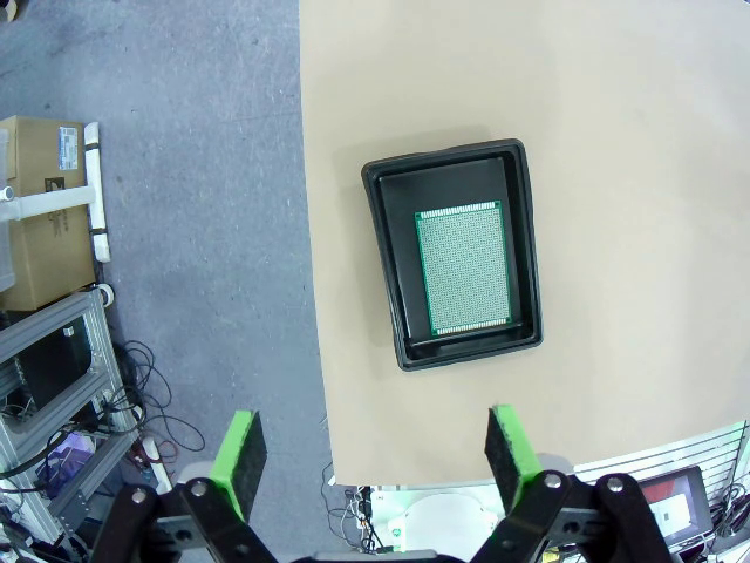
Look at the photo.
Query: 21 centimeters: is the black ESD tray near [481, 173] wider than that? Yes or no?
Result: no
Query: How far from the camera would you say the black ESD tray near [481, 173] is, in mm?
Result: I'd estimate 358 millimeters.
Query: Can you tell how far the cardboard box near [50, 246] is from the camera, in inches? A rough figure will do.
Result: About 42 inches from the camera.
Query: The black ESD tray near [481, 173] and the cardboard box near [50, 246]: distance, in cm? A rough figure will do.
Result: I get 133 centimeters.
